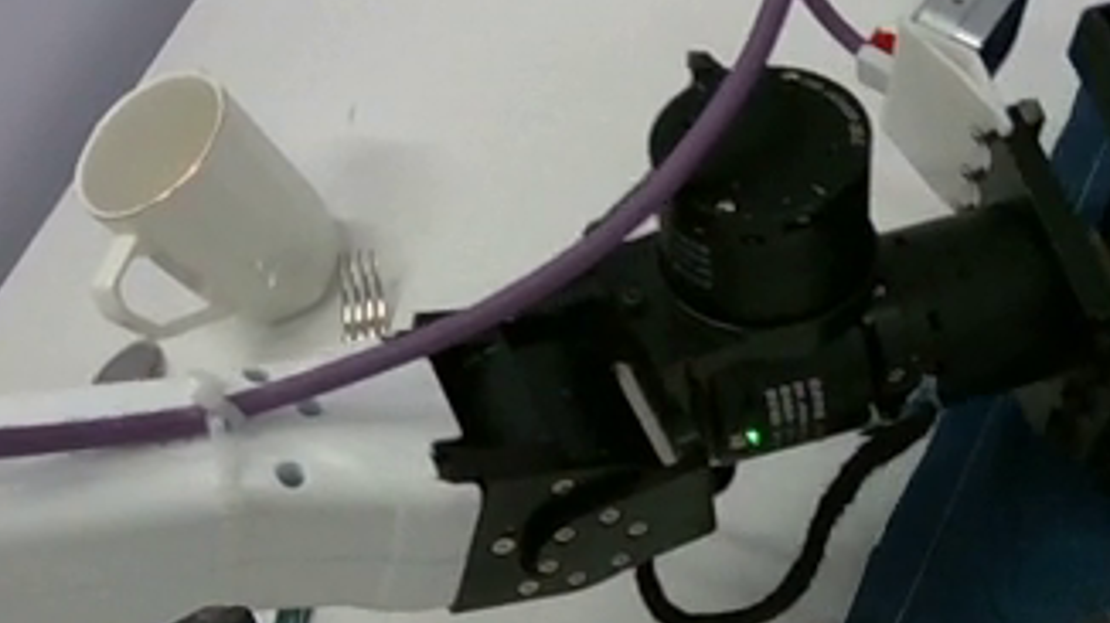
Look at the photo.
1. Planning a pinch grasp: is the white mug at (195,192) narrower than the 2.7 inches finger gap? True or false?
false
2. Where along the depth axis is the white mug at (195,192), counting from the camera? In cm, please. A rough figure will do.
59 centimeters
